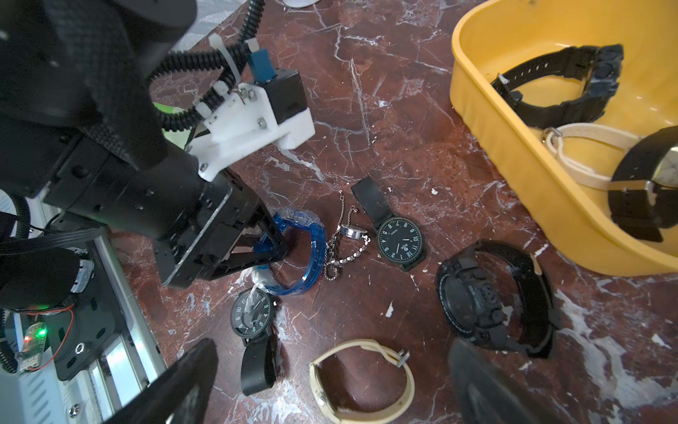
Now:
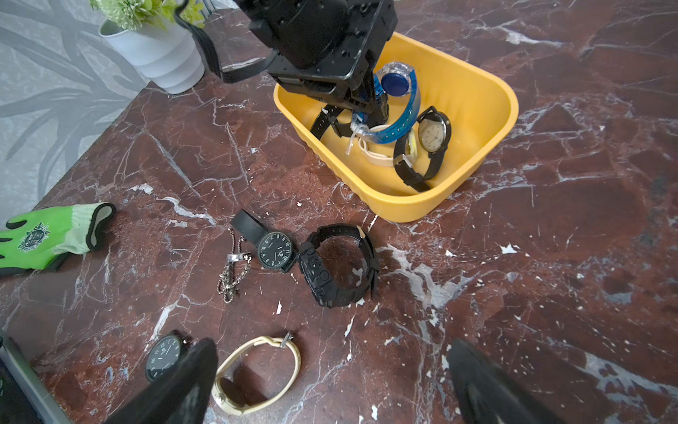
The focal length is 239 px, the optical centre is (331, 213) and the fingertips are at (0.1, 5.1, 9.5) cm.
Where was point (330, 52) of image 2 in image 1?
out of view
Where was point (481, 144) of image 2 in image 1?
out of view
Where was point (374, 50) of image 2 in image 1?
out of view
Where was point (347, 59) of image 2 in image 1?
out of view
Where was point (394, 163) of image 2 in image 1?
[611, 187]
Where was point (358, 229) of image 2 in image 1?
[532, 260]
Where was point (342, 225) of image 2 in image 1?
[511, 247]
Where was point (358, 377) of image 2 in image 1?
out of view
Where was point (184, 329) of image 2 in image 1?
[274, 287]
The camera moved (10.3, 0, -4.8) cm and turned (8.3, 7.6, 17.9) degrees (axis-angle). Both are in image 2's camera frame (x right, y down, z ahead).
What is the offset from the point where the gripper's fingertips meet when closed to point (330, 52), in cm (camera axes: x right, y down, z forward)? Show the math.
Match in image 1: out of view, so can't triangulate
Depth ≈ 17.5 cm
Right of the camera ≈ 0.0 cm
Down from the camera ≈ -11.0 cm
Offset = (right, down, depth) − fingertips = (0.0, -11.0, 17.5) − (0.1, 5.1, 9.5) = (-0.1, -16.1, 8.0) cm
Would closing now pinch that exact spot? no
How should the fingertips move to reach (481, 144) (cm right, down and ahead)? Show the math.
Match in image 1: out of view, so can't triangulate
Depth ≈ 25.6 cm
Right of the camera ≈ 16.2 cm
Down from the camera ≈ -6.9 cm
Offset = (right, down, depth) − fingertips = (16.2, -6.9, 25.6) − (0.1, 5.1, 9.5) = (16.1, -12.0, 16.1) cm
Would closing now pinch that exact spot? no
